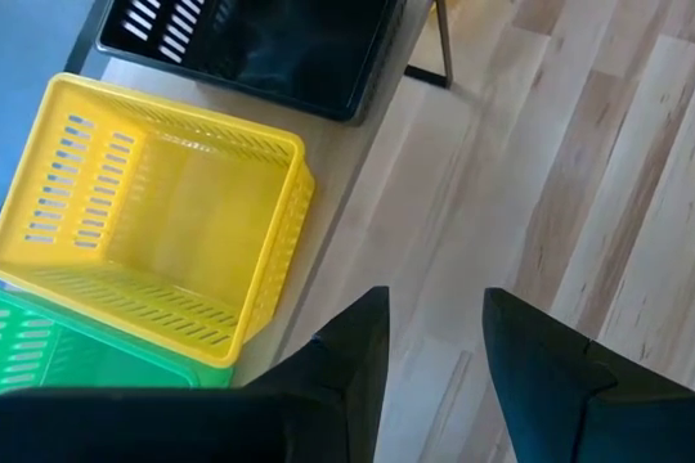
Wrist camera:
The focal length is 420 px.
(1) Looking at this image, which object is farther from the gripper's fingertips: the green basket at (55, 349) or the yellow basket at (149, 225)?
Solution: the green basket
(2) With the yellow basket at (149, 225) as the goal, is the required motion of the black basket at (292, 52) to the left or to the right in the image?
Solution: left
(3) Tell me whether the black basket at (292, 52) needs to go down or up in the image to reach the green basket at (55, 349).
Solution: down
